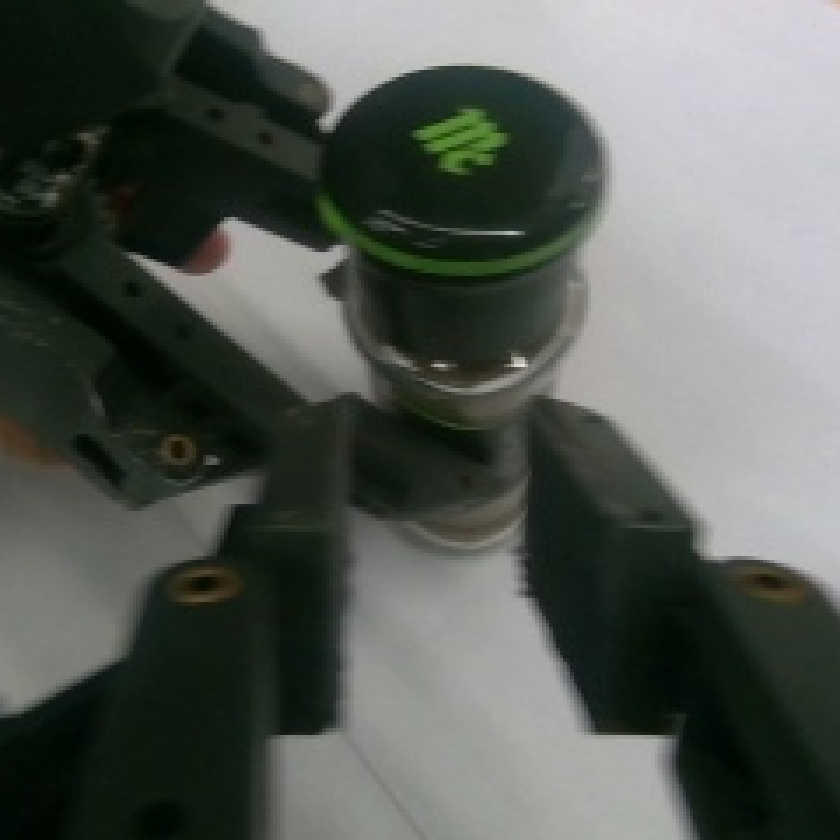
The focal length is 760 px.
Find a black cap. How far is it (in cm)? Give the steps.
Position in the image: (460, 197)
Endpoints: (323, 173), (603, 173)
Apparent size = 603 − 323 = 280 px
True size ≈ 3.8 cm
Depth = focal length × true size ÷ apparent size = 760 × 3.8 ÷ 280 = 10.3 cm
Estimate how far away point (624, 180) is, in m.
0.245
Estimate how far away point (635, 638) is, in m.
0.074
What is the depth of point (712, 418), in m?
0.200
